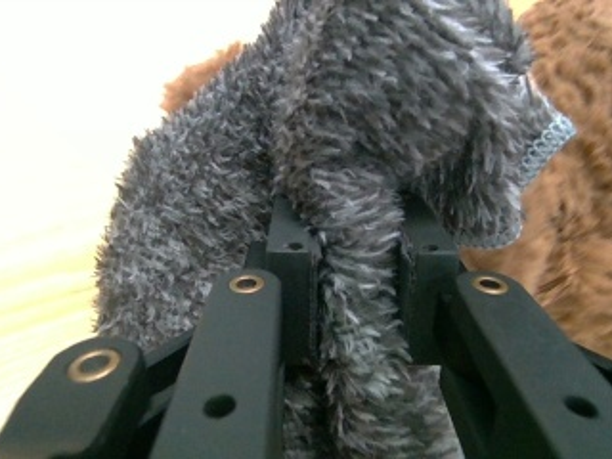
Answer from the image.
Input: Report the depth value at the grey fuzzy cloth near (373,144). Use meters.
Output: The grey fuzzy cloth near (373,144) lies at roughly 0.093 m from the camera.
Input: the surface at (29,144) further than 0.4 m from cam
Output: No
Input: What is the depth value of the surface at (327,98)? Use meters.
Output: In camera coordinates, the surface at (327,98) has a depth of 0.090 m.
